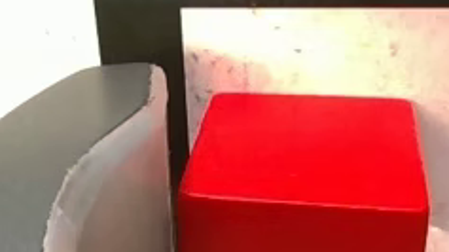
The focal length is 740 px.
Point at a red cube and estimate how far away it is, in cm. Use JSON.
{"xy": [304, 192], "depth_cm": 12.2}
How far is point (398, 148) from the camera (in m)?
0.131
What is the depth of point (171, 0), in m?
0.148
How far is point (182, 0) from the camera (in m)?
0.148
